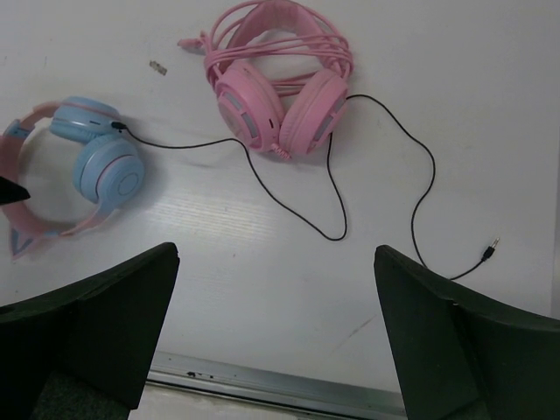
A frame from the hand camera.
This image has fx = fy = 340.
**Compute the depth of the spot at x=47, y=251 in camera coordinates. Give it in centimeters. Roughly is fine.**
47 centimeters

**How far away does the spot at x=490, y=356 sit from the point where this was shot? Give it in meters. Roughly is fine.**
0.06 meters

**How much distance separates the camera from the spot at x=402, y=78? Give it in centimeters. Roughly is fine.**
46 centimeters

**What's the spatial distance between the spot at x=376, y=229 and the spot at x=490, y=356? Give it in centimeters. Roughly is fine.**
38 centimeters

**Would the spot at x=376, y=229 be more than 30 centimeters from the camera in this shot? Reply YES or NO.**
YES

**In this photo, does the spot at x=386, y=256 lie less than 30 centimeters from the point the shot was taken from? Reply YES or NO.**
YES

